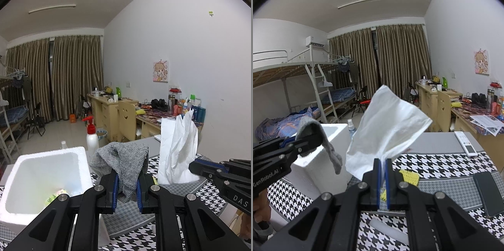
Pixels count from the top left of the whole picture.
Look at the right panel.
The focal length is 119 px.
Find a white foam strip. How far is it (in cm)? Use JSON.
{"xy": [387, 230], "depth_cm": 18.5}
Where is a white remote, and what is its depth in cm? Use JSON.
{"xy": [466, 143], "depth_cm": 40.2}
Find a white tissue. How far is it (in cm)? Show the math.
Position in the image: (390, 131)
Edges: (359, 123), (401, 152)
Size in pixels = sqrt((401 - 359)^2 + (152 - 123)^2) = 51 px
Actual size: about 5.7 cm
Depth = focal length * actual size / size in pixels = 119 * 5.7 / 51 = 13.3 cm
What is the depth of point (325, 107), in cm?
238.5
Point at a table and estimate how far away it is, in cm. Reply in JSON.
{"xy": [440, 164], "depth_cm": 35.5}
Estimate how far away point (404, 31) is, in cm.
266.5
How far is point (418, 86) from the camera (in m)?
2.934
